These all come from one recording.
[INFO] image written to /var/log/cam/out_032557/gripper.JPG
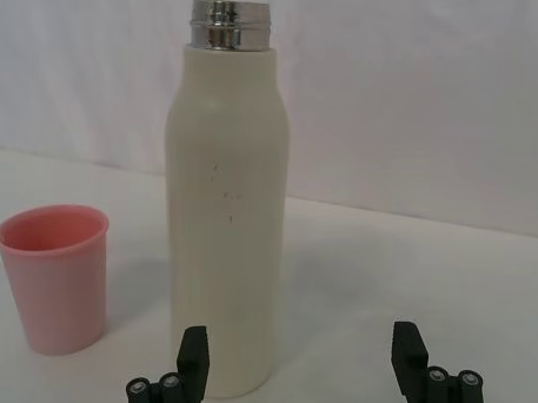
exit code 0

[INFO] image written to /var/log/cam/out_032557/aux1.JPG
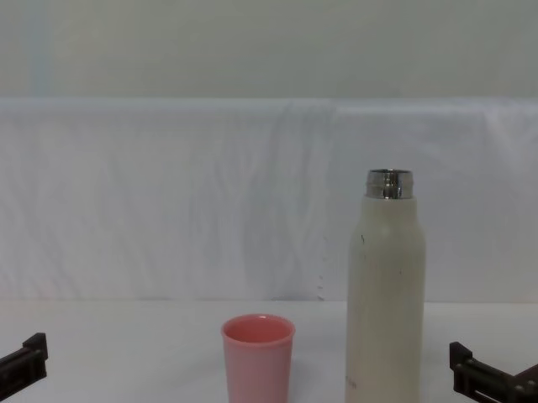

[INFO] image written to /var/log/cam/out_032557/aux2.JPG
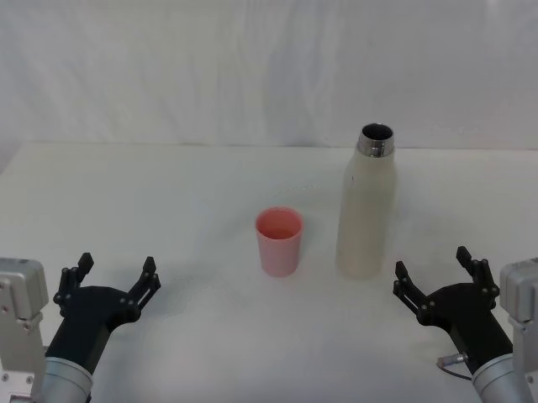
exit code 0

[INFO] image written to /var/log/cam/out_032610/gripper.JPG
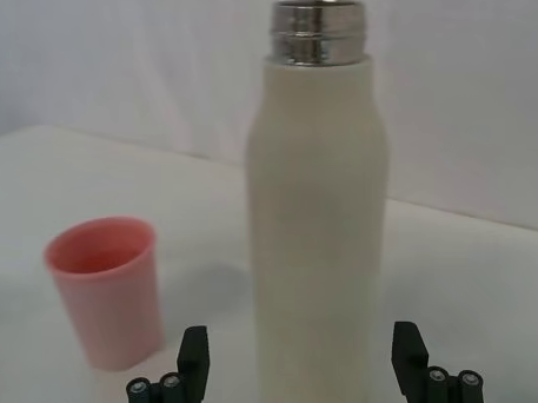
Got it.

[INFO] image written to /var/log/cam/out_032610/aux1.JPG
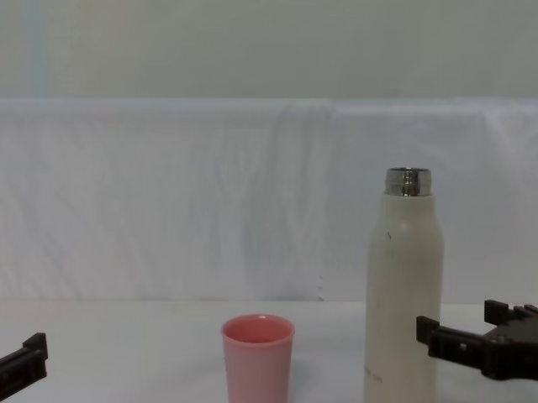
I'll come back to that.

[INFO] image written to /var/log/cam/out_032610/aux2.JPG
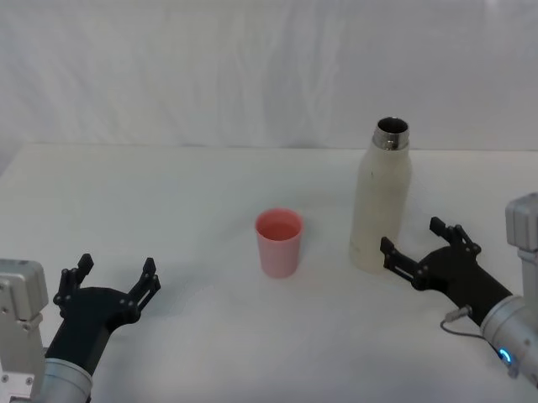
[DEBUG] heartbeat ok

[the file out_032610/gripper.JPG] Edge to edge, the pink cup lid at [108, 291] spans 6 cm.
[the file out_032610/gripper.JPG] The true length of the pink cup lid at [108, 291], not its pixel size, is 10 cm.
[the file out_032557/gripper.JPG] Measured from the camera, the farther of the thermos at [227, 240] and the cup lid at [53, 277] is the cup lid.
